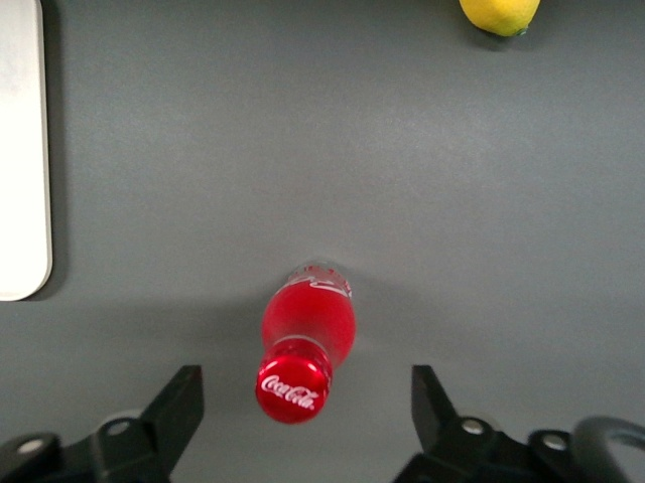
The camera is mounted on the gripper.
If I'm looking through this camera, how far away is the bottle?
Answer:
Approx. 19.8 cm
